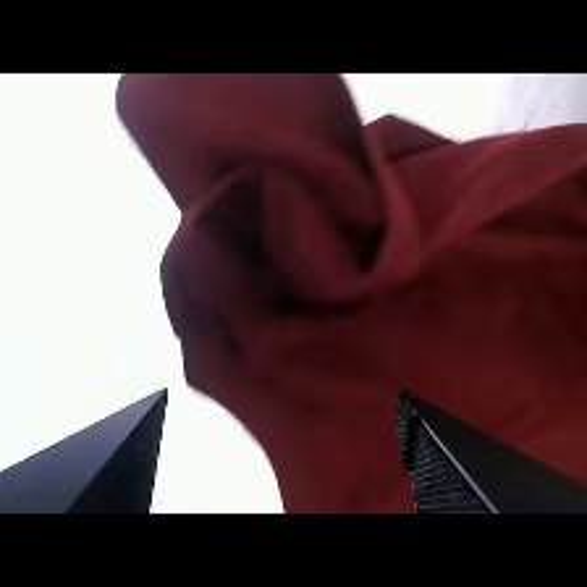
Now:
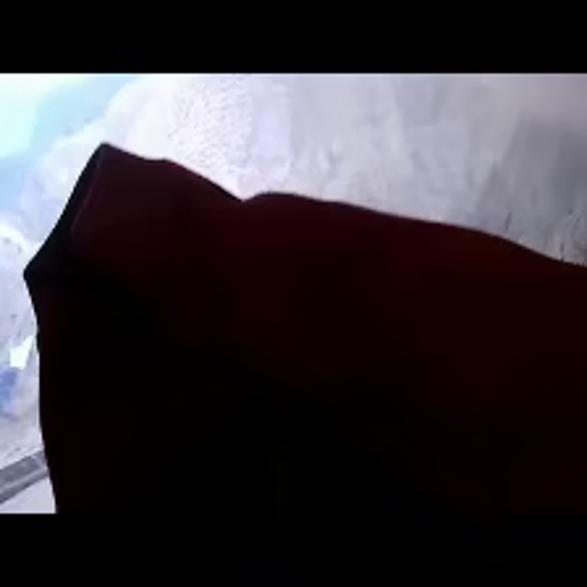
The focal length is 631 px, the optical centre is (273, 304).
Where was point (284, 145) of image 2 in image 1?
out of view
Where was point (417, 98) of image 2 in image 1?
out of view
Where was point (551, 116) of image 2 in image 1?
out of view
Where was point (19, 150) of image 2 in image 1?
out of view
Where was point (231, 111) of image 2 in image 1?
out of view
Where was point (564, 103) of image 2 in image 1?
out of view
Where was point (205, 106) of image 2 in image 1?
out of view
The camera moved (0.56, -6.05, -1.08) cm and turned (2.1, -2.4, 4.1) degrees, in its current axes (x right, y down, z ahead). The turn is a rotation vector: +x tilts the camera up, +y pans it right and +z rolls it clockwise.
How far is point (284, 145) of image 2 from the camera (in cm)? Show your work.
In image 1: out of view, so can't triangulate
Depth ≈ 30.3 cm
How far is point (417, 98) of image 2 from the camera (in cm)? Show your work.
In image 1: out of view, so can't triangulate
Depth ≈ 32.5 cm
